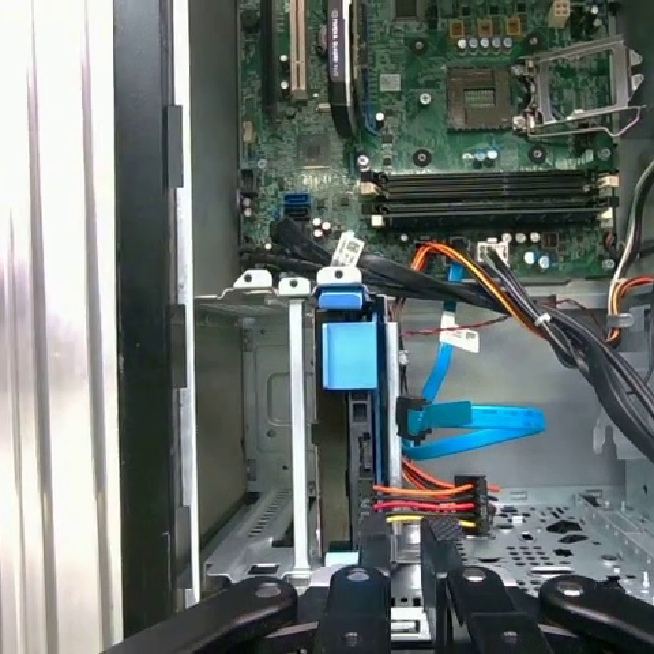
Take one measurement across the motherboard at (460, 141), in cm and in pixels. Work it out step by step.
Physical size ~ 24.2 cm
Edge pixels: (241, 141), (613, 141)
Apparent size = 613 - 241 = 372 px
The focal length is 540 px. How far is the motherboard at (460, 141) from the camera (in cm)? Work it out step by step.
Depth = focal length * physical size / apparent size = 540 * 24.2 / 372 = 35.1 cm
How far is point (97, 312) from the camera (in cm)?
38.0
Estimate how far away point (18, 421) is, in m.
0.380
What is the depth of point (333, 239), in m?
0.354
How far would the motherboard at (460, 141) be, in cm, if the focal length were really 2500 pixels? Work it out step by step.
Depth = focal length * physical size / apparent size = 2500 * 24.2 / 372 = 162.6 cm
